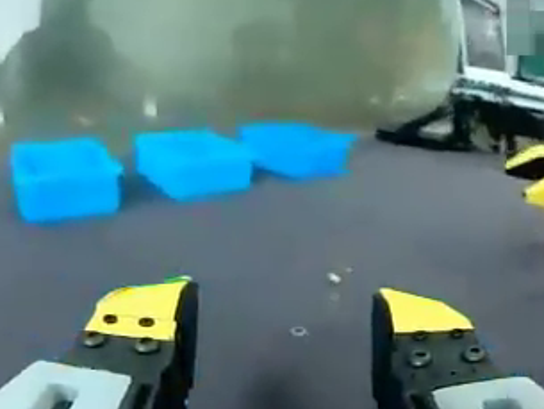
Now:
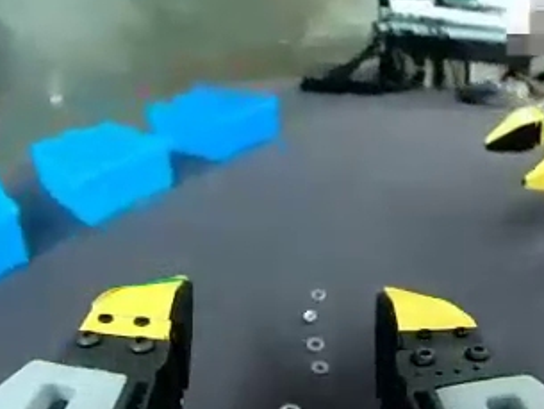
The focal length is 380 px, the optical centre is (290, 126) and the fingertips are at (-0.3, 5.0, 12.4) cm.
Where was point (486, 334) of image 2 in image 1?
[482, 337]
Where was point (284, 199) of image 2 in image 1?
[341, 212]
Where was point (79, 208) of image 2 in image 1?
[166, 186]
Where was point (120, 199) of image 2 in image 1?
[203, 187]
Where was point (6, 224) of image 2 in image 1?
[105, 177]
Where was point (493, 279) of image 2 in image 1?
[502, 307]
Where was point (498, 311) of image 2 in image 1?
[502, 333]
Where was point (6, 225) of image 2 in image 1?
[104, 179]
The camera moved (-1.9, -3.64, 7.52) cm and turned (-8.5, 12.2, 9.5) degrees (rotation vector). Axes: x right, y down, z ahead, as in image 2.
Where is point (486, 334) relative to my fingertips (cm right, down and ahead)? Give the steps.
Match in image 1: (482, 337)
Lens distortion: too large to triangulate
Depth ~ 17.4 cm
Right of the camera ~ 11.4 cm
Down from the camera ~ 12.1 cm
From the fingertips = (right, down, depth) - fingertips = (11.4, 12.1, 17.4) - (-0.3, 5.0, 12.4) = (11.7, 7.1, 5.0) cm
Between the fingers? no
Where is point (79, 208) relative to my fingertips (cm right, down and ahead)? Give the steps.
Match in image 1: (166, 186)
Lens distortion: too large to triangulate
Depth ~ 30.7 cm
Right of the camera ~ -19.5 cm
Down from the camera ~ 7.6 cm
From the fingertips = (right, down, depth) - fingertips = (-19.5, 7.6, 30.7) - (-0.3, 5.0, 12.4) = (-19.2, 2.6, 18.3) cm
Between the fingers? no
